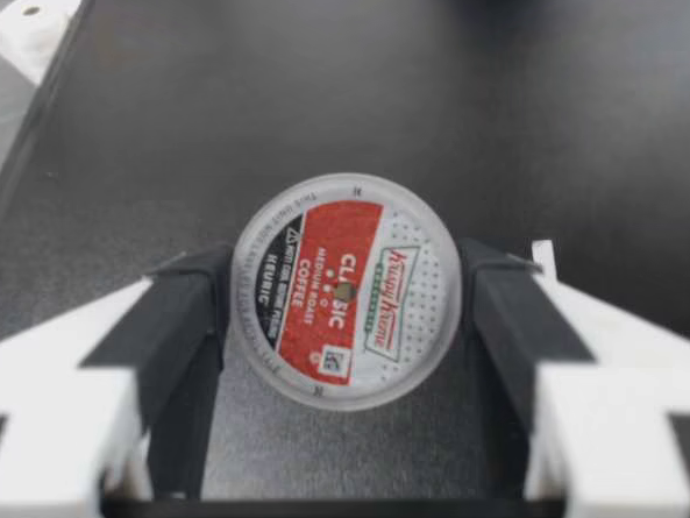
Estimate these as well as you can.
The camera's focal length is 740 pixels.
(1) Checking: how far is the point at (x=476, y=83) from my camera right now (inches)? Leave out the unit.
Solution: 16.5
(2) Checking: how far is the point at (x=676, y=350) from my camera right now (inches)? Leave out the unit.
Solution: 2.9
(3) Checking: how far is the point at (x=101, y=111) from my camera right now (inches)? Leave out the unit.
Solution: 18.3
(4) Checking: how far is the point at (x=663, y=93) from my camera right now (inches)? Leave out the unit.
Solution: 15.4
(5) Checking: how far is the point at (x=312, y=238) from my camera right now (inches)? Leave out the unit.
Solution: 4.8
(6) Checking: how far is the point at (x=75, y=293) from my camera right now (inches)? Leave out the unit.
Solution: 14.8
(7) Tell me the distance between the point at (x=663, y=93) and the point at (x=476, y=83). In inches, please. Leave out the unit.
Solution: 3.9
